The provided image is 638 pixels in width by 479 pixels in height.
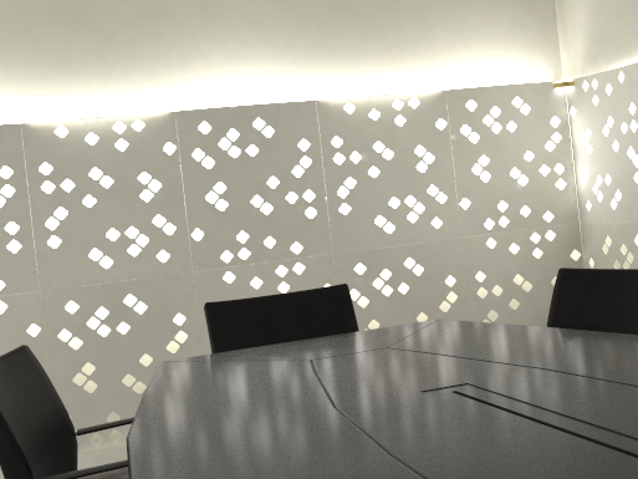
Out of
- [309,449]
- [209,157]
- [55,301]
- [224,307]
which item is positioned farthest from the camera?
[209,157]

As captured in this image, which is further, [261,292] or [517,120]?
[517,120]

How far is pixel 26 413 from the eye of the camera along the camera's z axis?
7.59 feet

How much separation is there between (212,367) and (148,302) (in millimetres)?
1987

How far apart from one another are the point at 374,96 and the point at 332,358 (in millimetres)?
2484

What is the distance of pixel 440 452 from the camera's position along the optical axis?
1.49 m

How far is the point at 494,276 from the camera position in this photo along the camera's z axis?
4888 mm

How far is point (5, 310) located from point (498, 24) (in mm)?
2492

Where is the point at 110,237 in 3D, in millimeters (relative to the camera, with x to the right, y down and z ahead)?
(-849, -11, 4550)

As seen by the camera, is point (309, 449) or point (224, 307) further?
point (224, 307)

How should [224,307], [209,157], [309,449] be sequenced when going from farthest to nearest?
[209,157] → [224,307] → [309,449]

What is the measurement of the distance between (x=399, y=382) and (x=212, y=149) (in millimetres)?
2615

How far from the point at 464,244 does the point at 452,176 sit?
0.31 meters

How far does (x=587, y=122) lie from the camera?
4.84 m

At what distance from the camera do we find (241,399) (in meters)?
2.05

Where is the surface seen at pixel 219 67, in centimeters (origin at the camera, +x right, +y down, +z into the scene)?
(-42, -73, 467)

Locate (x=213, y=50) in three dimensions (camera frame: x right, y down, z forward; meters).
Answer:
(-0.44, -0.80, 4.66)

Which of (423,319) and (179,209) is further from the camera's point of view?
(423,319)

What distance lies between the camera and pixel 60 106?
177 inches

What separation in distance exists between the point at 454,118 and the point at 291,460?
3442 mm

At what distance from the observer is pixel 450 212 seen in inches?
190

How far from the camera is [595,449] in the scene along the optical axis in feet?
4.62

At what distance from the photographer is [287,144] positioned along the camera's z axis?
4.60m
